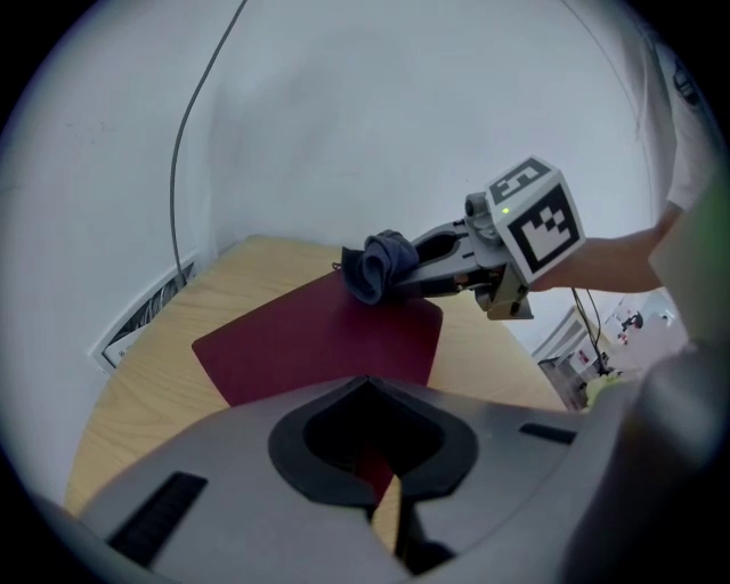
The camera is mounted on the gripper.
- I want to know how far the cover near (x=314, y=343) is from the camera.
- approximately 132mm
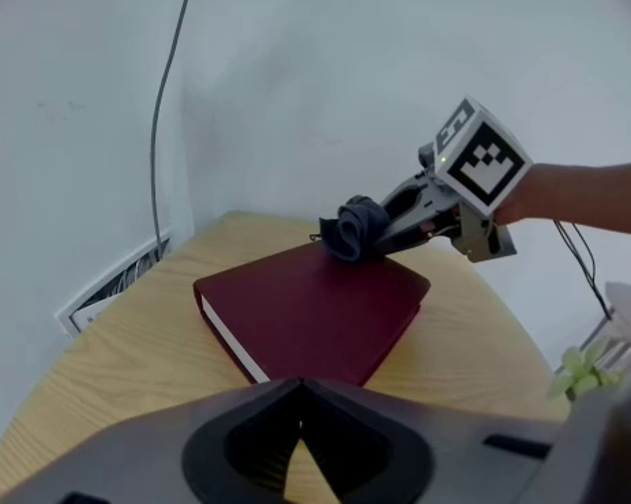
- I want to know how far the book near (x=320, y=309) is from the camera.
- approximately 156mm
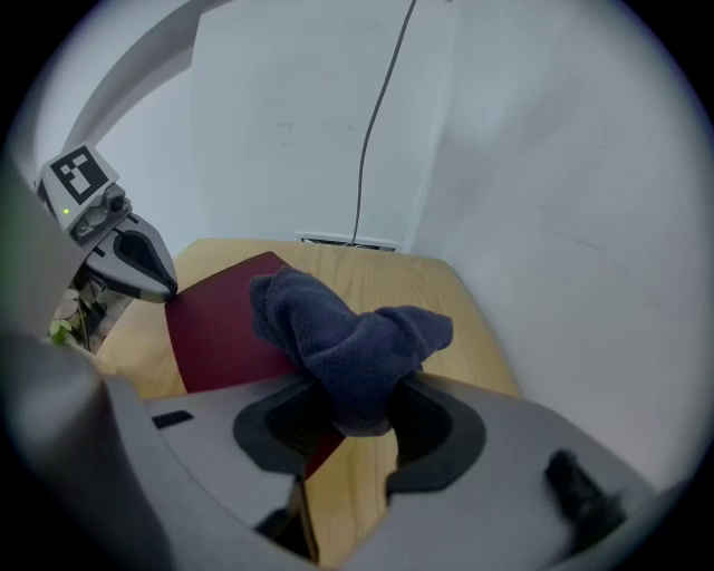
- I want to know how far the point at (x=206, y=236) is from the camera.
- approximately 475mm
